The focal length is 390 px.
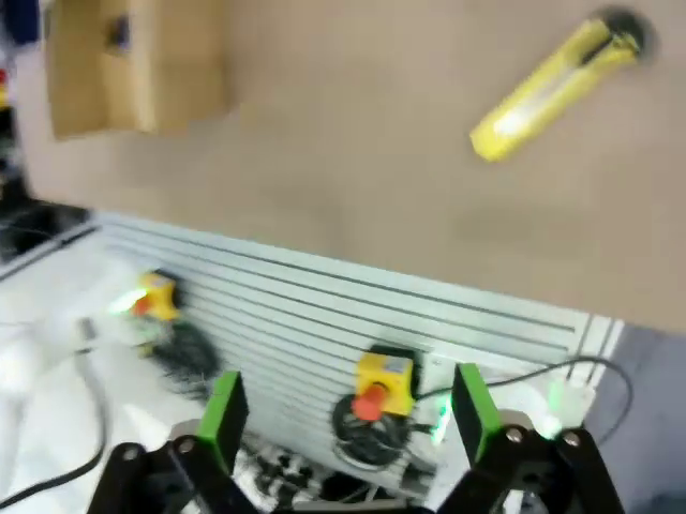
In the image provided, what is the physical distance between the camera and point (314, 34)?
265 mm

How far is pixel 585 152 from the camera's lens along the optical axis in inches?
8.39

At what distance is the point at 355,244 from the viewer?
33.3 centimetres

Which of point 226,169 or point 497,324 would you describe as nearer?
point 226,169

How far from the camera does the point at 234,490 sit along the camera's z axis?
76mm

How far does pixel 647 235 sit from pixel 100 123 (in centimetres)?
59.8

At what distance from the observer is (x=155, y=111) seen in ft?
0.87

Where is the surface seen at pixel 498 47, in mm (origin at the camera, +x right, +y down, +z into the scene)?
(101, -142, 211)

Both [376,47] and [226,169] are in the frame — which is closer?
[376,47]

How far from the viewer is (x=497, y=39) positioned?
0.21m

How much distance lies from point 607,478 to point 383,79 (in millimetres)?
268

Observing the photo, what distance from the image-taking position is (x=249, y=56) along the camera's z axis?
299 millimetres

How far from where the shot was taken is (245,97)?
1.050ft

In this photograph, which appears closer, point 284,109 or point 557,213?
point 557,213

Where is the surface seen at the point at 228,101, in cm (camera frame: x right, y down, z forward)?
(-10.7, -15.3, 33.0)

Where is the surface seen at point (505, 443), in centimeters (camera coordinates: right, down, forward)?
(4.3, 4.7, 8.9)

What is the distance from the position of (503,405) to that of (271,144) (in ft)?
1.34

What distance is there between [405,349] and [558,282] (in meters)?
0.30

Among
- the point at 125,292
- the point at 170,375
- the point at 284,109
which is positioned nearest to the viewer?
the point at 284,109

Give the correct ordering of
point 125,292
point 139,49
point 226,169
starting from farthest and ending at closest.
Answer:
point 125,292, point 226,169, point 139,49

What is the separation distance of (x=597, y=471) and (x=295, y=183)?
309 mm

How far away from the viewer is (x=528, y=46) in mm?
201

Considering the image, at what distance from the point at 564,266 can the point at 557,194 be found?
55mm
